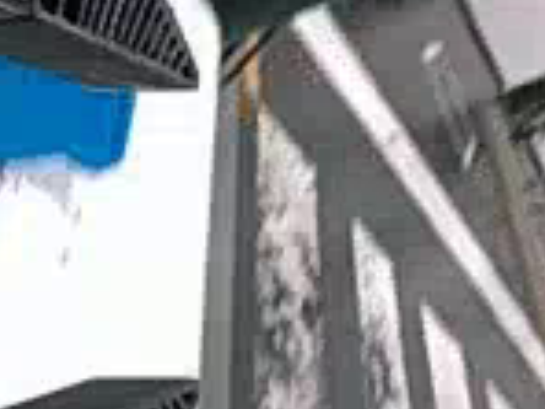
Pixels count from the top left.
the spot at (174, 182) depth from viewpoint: 0.695m
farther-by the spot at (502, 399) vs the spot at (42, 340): 3.938m
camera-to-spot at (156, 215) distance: 0.648m
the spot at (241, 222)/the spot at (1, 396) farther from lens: the spot at (241, 222)
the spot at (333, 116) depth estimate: 3.726m
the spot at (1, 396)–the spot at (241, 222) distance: 2.081m
